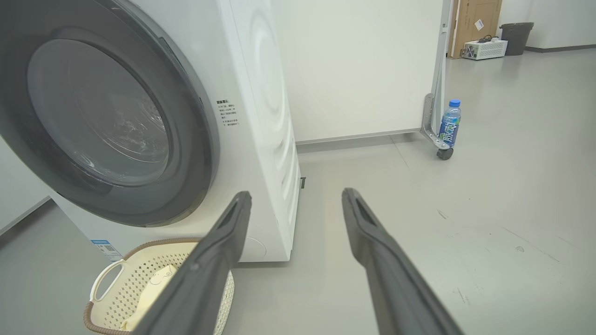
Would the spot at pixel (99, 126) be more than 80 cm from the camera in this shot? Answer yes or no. No
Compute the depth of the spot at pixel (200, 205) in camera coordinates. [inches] 20.9 in
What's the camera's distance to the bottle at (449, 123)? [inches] 38.2 in
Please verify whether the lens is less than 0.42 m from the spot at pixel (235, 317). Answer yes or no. No
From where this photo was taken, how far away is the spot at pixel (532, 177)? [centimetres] 76.8 cm
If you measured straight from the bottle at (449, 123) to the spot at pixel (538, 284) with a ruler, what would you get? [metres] 0.667 m
